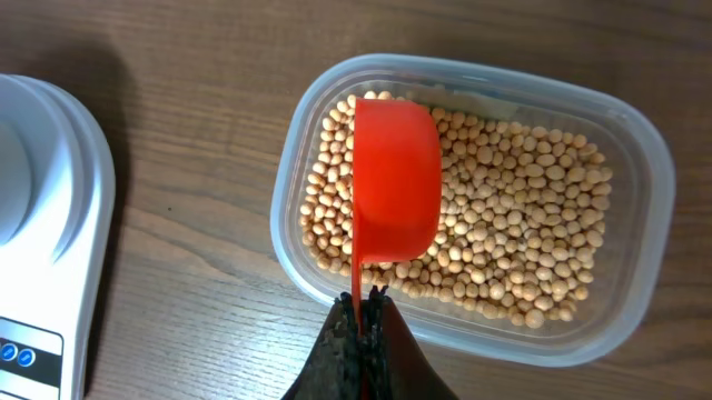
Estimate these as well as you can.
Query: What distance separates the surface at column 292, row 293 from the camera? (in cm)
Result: Roughly 23.5 centimetres from the viewpoint.
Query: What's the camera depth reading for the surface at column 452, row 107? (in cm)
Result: That's 17.4 centimetres.
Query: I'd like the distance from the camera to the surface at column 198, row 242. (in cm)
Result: The surface at column 198, row 242 sits about 24.5 centimetres away.
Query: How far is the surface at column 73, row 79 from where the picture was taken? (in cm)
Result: Somewhere near 26.1 centimetres.
